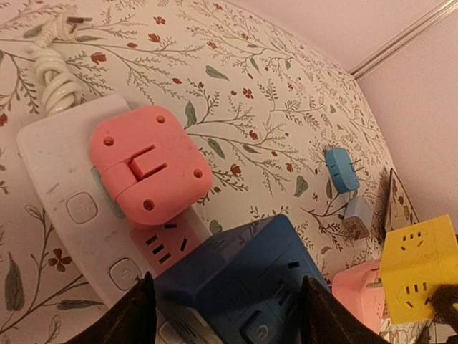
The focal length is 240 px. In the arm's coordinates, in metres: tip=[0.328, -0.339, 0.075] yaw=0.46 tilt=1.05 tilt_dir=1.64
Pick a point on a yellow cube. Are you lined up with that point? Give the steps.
Yellow cube: pixel (418, 263)
Spot straight below the gripper: (227, 292)
Error right in the picture ≈ 0.116 m
Error up in the picture ≈ 0.002 m
Picture right, in the arm's axes = (cos(yaw), sin(yaw)) = (cos(0.46), sin(0.46)) = (0.896, 0.444)
Picture up, in the arm's axes = (-sin(yaw), cos(yaw)) = (-0.444, 0.896)
Move = error right × picture right + error up × picture up = 0.116 × (0.896, 0.444) + 0.002 × (-0.444, 0.896) = (0.103, 0.053) m
Goal = tip + move = (0.328, -0.339) + (0.103, 0.053) = (0.431, -0.286) m
Length of the move = √(0.103² + 0.053²) = 0.116 m
Lined up (within 0.02 m)? 0.116 ≥ 0.02, so no
